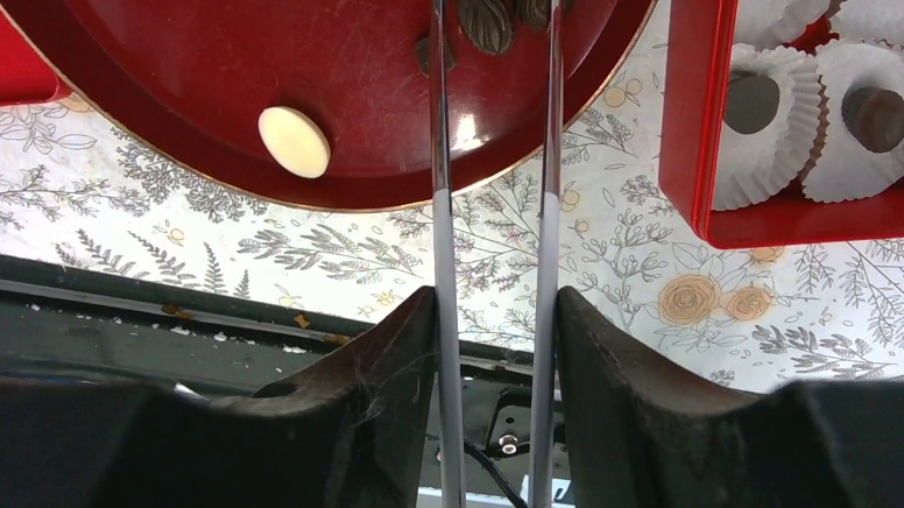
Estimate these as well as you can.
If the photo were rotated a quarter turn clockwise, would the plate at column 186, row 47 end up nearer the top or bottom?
top
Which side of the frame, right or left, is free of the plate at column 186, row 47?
right
